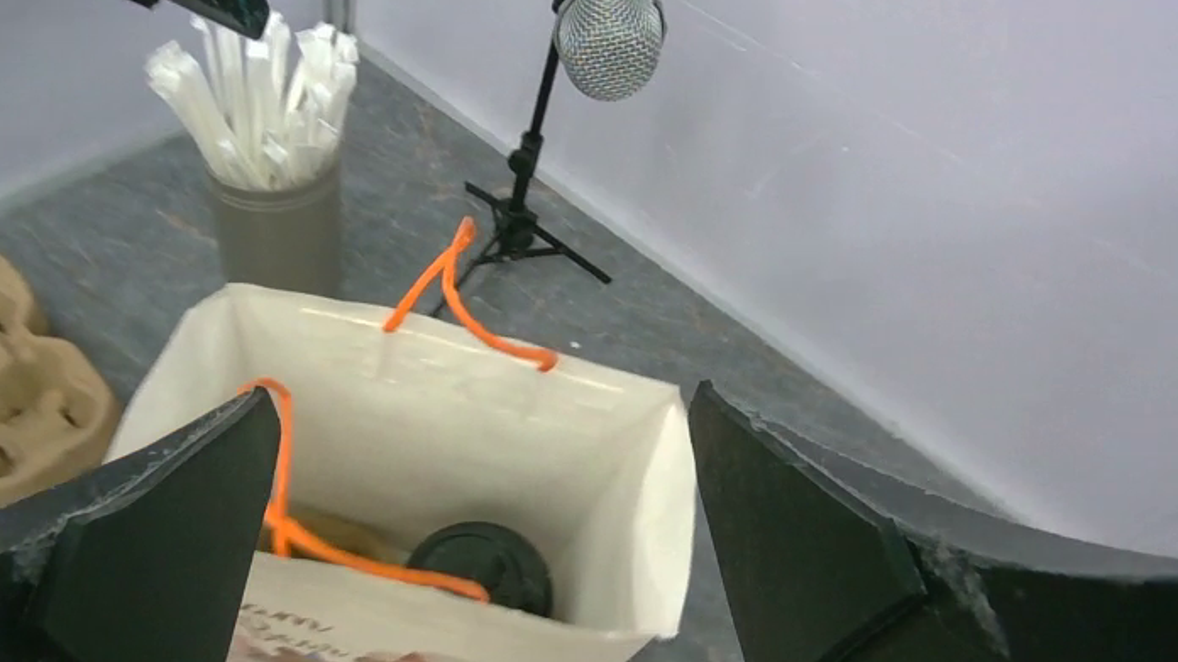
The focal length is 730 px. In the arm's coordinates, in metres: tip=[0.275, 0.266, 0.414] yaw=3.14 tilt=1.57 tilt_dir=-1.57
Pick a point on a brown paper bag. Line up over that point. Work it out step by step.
Brown paper bag: pixel (520, 439)
Spot straight below the gripper: below the picture
Error right in the picture ≈ 0.051 m
Error up in the picture ≈ 0.113 m
Picture right, in the arm's axes = (cos(yaw), sin(yaw)) = (cos(3.14), sin(3.14)) = (-1.000, 0.002)
Picture up, in the arm's axes = (-sin(yaw), cos(yaw)) = (-0.002, -1.000)
Move = error right × picture right + error up × picture up = 0.051 × (-1.000, 0.002) + 0.113 × (-0.002, -1.000) = (-0.051, -0.113) m
Goal = tip + move = (0.275, 0.266) + (-0.051, -0.113) = (0.224, 0.153) m
Length of the move = √((-0.051)² + (-0.113)²) = 0.124 m
Lined up before the move (within 0.02 m)? 0.124 ≥ 0.02, so no
